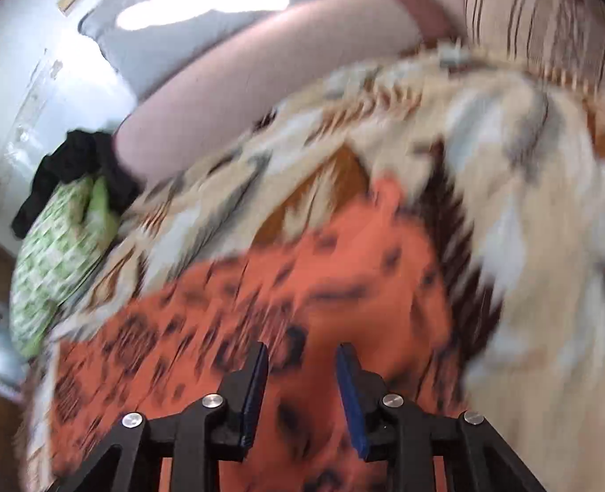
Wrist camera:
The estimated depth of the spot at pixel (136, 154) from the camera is 45.5 cm.
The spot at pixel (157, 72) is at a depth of 45.5 cm.
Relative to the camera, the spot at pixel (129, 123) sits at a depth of 46.7 cm.
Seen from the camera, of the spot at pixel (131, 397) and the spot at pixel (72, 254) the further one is the spot at pixel (72, 254).
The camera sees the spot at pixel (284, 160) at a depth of 34.0 cm.
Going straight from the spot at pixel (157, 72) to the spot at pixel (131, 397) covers 61.8 cm.
